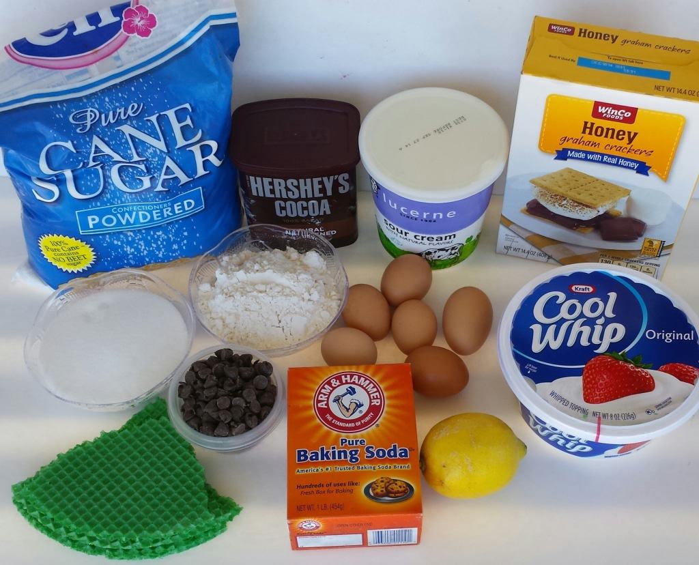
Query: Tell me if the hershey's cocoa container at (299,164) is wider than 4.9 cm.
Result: yes
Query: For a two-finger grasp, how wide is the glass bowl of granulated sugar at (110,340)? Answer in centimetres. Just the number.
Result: 13.5
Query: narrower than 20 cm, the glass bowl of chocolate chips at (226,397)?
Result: yes
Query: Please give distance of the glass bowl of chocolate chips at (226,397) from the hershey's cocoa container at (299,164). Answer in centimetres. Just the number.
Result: 19.5
